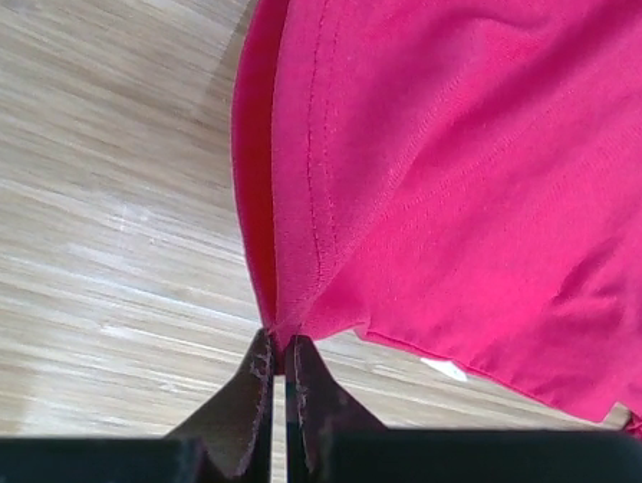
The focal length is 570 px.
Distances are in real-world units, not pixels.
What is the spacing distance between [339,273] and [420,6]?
0.326 ft

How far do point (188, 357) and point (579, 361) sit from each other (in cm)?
19.8

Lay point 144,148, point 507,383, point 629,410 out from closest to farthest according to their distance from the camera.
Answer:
point 144,148
point 507,383
point 629,410

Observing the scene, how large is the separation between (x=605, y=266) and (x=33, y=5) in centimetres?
26.3

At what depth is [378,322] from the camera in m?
0.25

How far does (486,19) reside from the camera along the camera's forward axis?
207 millimetres

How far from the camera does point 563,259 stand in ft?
0.89

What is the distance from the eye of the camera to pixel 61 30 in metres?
0.18

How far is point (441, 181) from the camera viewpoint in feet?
0.74

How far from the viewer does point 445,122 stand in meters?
0.22

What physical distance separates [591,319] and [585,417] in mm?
55

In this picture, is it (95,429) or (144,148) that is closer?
(144,148)

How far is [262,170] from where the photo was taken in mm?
184

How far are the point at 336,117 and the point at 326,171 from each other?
20 mm

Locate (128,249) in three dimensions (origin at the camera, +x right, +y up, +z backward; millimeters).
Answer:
(-73, -3, -210)

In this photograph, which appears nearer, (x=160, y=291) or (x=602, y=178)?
(x=160, y=291)

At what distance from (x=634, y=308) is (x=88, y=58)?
278 mm

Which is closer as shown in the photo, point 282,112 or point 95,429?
point 282,112

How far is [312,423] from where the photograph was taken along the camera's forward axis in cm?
8.4

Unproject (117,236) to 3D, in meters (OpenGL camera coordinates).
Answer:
(-0.076, 0.002, -0.206)

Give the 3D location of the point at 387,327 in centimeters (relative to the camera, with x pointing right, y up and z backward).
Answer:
(2.9, -3.8, -24.9)

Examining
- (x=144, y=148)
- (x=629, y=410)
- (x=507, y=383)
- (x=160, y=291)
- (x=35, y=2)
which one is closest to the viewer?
(x=35, y=2)

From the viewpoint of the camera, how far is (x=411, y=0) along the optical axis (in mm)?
198
